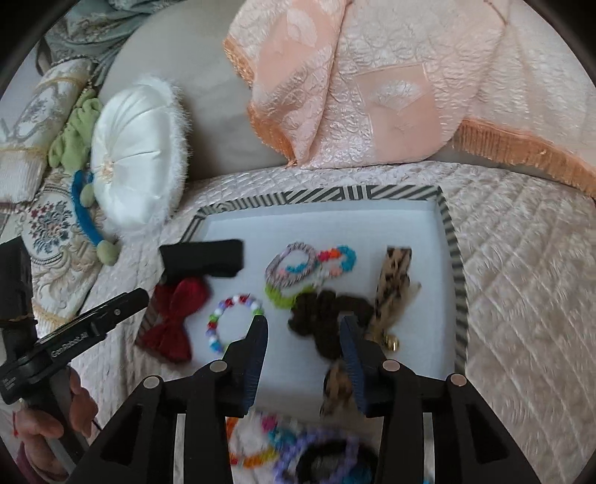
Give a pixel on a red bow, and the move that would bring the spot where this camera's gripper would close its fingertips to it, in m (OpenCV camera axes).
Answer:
(174, 319), offset (-0.150, 0.030, 0.110)

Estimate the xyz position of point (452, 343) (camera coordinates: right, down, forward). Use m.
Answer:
(0.116, 0.060, 0.140)

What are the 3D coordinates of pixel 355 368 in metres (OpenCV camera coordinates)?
(0.022, 0.042, 0.084)

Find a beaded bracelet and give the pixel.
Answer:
[212,327]

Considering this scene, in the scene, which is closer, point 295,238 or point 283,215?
point 295,238

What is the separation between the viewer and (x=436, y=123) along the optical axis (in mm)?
211

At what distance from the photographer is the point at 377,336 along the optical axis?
0.535 ft

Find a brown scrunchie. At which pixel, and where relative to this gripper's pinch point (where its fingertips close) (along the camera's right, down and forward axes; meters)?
(324, 317), offset (0.018, 0.005, 0.049)

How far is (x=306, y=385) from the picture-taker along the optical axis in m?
0.173

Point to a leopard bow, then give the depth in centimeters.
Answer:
(394, 282), 16.5 centimeters

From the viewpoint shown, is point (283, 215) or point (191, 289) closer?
point (191, 289)

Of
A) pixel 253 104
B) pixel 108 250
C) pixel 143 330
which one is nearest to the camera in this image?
pixel 143 330

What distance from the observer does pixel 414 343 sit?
163 mm

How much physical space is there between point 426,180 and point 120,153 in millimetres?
553

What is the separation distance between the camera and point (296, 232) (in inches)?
10.72

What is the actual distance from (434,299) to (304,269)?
131 mm

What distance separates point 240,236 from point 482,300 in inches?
11.64

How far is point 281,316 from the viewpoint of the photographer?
0.218 metres

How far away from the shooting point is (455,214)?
0.712 feet

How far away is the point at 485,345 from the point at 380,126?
0.951ft

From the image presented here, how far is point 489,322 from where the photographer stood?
0.481 feet
